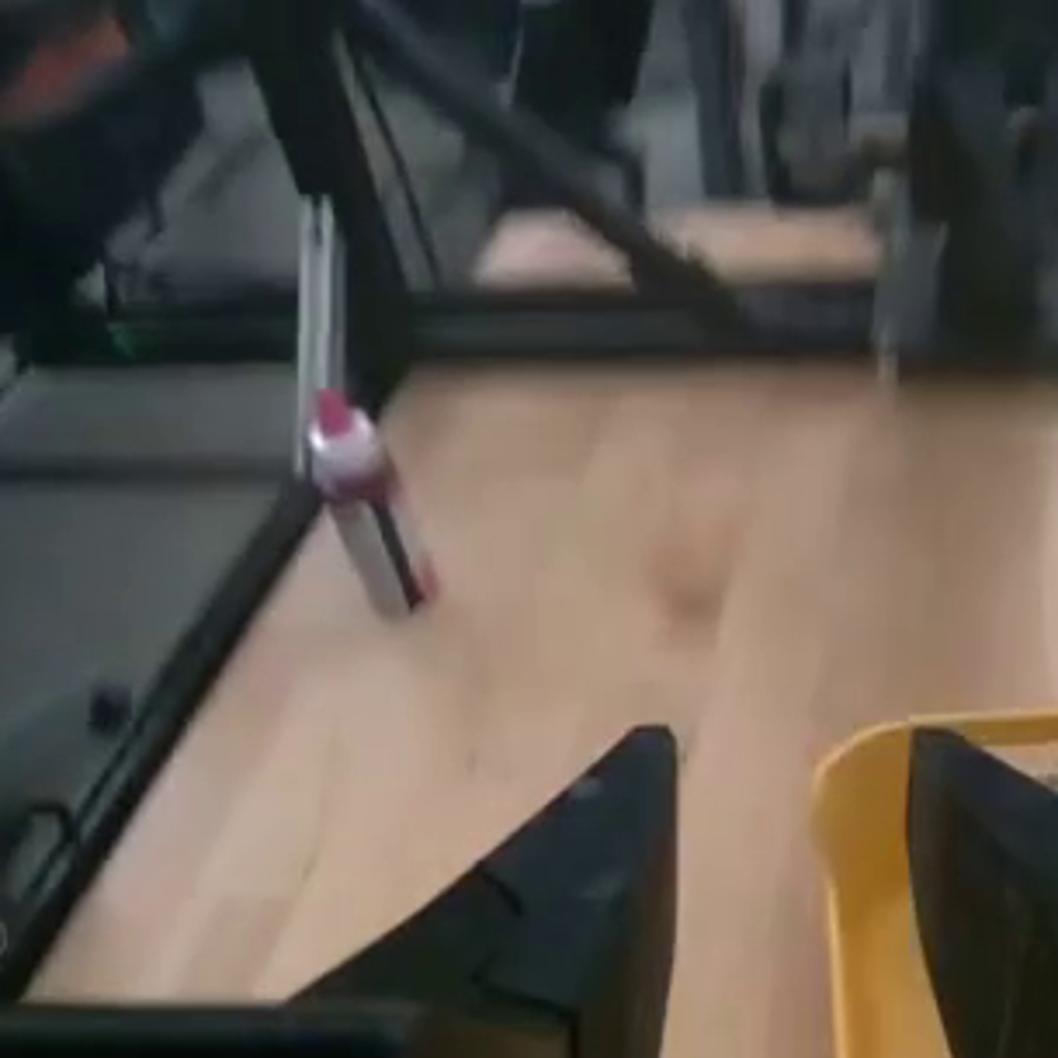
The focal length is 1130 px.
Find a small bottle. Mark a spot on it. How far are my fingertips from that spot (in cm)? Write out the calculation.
Where the fingertips would meet: pixel (793, 814), depth ≈ 10.9 cm
Small bottle: pixel (352, 466), depth ≈ 48.7 cm
Ahead = object depth - fingertip depth = 48.7 - 10.9 = 37.8 cm
Right of the fingertips ≈ -15.5 cm
Down from the fingertips ≈ -8.6 cm
Straight-line distance = sqrt(ahead^2 + right^2 + down^2) = sqrt(37.8^2 + (-15.5)^2 + (-8.6)^2) = 41.7 cm
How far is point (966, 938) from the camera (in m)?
0.09
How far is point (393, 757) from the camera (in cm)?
48.2
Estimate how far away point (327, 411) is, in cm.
49.0
